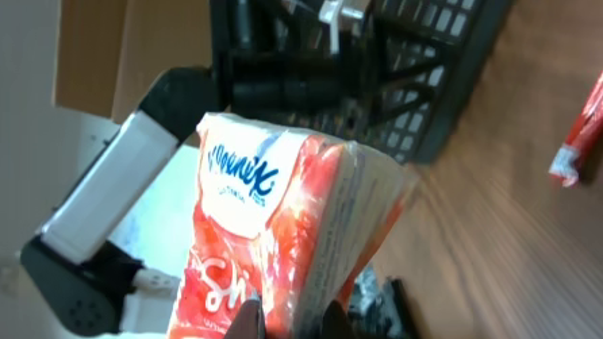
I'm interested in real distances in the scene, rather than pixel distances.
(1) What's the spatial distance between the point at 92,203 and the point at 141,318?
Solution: roughly 13.6 cm
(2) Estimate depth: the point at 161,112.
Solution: Close to 41.3 cm.
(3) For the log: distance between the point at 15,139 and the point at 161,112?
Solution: About 372.3 cm apart.
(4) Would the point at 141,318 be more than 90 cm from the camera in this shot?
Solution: No
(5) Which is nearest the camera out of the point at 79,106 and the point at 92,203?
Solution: That would be the point at 92,203.
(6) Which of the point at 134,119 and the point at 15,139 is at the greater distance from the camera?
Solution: The point at 15,139, it's more distant.
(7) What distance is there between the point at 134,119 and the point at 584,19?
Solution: Best guess: 44.5 cm.
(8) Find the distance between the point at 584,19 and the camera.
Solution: Roughly 42.1 cm.
